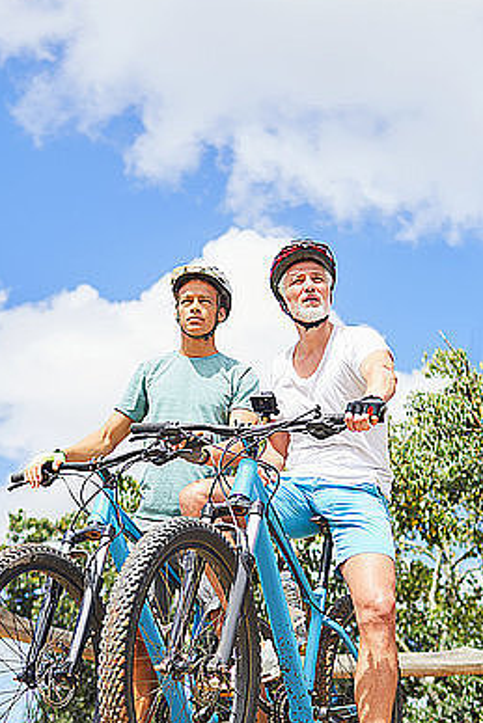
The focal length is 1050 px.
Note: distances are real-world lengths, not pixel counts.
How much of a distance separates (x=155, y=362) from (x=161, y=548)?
1.49 m

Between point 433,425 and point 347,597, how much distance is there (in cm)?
1562

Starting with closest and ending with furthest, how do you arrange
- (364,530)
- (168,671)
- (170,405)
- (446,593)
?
(168,671)
(364,530)
(170,405)
(446,593)

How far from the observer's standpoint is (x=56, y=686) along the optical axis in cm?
265

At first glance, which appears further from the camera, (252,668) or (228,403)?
(228,403)

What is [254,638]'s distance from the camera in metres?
2.55

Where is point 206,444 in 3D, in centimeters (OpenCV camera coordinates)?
(-10, 23, 284)

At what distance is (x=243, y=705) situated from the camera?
249 cm

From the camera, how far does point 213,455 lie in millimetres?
3249

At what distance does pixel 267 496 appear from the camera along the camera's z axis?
2.86 m

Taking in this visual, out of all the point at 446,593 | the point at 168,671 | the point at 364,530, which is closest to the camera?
the point at 168,671

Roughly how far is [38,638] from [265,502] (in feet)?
2.29

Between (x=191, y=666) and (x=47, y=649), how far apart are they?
625 mm

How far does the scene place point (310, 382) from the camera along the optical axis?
317cm

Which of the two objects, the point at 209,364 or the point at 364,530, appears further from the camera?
the point at 209,364

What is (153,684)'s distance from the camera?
9.58ft

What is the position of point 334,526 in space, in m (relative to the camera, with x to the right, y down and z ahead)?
(0.26, 0.46, 2.90)

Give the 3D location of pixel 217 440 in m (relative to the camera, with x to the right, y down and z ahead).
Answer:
(-0.08, 0.26, 3.46)

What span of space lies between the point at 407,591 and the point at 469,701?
7.67 ft

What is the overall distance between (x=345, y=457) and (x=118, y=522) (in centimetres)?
67

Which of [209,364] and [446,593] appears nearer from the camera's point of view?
[209,364]

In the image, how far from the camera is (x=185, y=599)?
243 cm

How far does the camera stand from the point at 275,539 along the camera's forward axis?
2994mm
